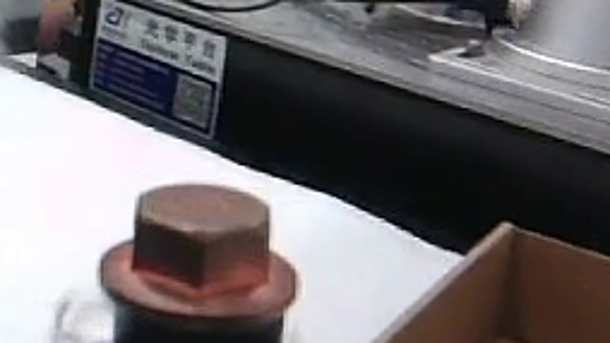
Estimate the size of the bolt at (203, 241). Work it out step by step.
Physical size ≈ 1.3 cm
Edge pixels: (133, 241), (267, 241)
Apparent size = 267 − 133 = 134 px
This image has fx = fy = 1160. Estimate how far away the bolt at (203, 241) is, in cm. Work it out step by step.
Distance from the camera = focal length × physical size / apparent size = 1160 × 1.3 / 134 = 11.3 cm
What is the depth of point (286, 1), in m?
0.756
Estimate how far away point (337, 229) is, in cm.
56.1
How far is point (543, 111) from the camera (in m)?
0.592
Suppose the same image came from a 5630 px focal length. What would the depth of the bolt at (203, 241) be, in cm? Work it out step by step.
Distance from the camera = focal length × physical size / apparent size = 5630 × 1.3 / 134 = 54.6 cm
